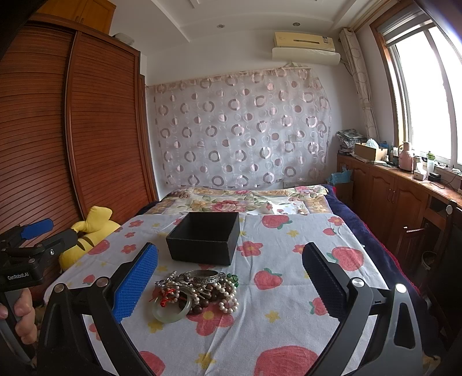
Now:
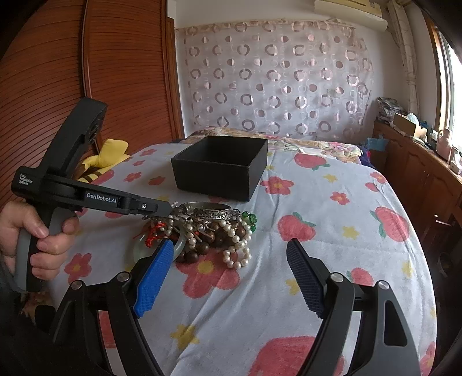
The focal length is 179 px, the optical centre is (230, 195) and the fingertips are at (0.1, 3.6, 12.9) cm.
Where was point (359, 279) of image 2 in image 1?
[319, 304]
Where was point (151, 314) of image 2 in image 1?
[177, 350]
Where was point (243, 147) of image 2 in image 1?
[220, 222]
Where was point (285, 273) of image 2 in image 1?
[264, 309]
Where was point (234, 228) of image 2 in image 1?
[223, 286]
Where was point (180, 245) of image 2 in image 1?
[189, 304]
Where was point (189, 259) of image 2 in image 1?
[196, 311]
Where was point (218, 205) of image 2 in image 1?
[209, 272]
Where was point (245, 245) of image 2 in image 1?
[233, 297]
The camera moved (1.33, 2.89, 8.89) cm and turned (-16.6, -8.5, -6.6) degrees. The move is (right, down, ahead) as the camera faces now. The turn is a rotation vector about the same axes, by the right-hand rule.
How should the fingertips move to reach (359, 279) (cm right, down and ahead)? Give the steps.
Match in image 1: (319, 304)
Lens distortion: too large to triangulate
Depth by eye ≈ 13.4 cm
Right of the camera ≈ 13.6 cm
Down from the camera ≈ 8.9 cm
Offset = (right, down, depth) - fingertips = (13.6, 8.9, 13.4) - (0.1, 3.6, 12.9) = (13.5, 5.3, 0.5) cm
Between the fingers? no
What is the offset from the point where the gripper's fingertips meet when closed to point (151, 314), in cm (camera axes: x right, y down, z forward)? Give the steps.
Match in image 1: (177, 350)
Lens distortion: too large to triangulate
Depth by eye ≈ 12.5 cm
Right of the camera ≈ -7.2 cm
Down from the camera ≈ 11.0 cm
Offset = (right, down, depth) - fingertips = (-7.2, 11.0, 12.5) - (0.1, 3.6, 12.9) = (-7.3, 7.4, -0.4) cm
Between the fingers? no
